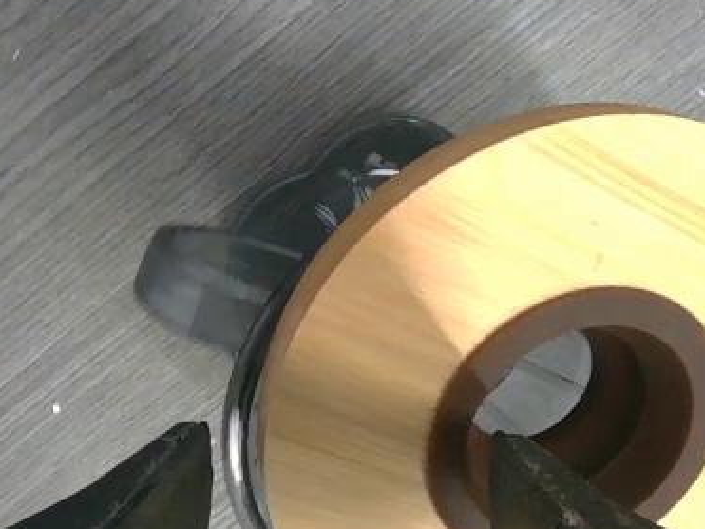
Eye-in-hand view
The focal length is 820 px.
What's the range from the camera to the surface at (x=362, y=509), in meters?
0.145 m
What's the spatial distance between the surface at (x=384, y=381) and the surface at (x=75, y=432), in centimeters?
13.1 cm
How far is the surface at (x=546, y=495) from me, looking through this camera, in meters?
0.104 m
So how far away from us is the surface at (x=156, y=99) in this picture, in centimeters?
20.7 cm
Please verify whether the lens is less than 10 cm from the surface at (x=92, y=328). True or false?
False
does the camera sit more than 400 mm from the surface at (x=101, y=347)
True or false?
False
